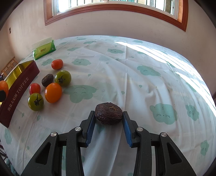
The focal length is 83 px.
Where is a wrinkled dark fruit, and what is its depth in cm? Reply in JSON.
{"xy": [108, 115], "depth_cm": 10.3}
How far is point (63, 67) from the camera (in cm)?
21.5
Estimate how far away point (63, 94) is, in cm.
15.4
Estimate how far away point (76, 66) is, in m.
0.218
